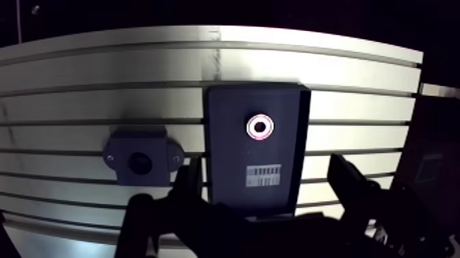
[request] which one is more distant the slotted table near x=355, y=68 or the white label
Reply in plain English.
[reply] It would be the white label.
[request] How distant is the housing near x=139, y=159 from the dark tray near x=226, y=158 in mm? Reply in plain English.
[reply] Just about 119 millimetres.
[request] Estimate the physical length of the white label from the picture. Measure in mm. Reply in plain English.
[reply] I'd say 51 millimetres.
